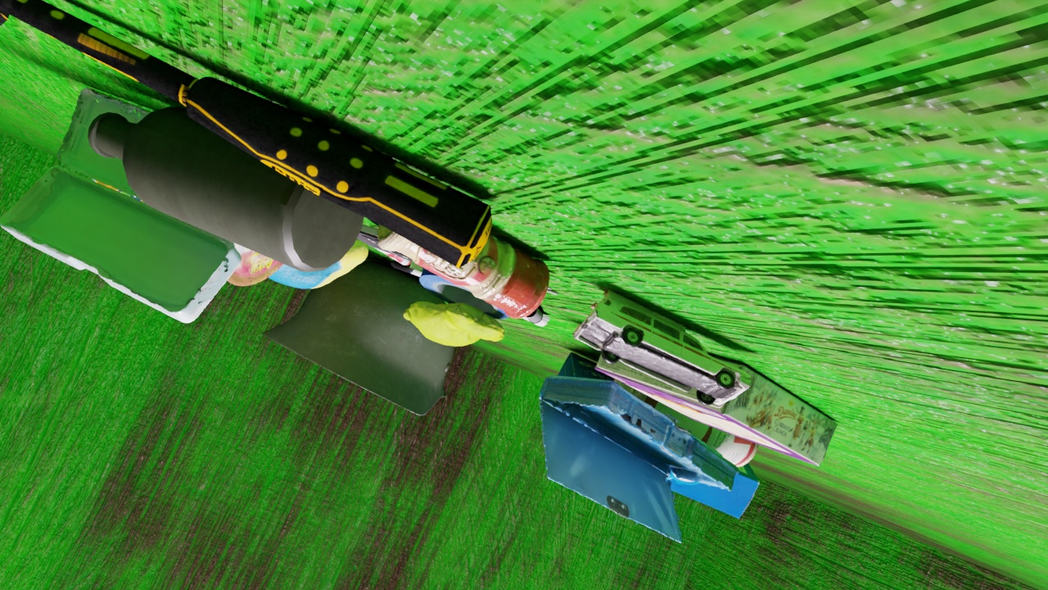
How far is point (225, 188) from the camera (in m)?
0.447
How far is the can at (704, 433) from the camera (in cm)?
82.5
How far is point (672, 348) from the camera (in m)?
0.469
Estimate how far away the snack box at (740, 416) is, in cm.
62.9
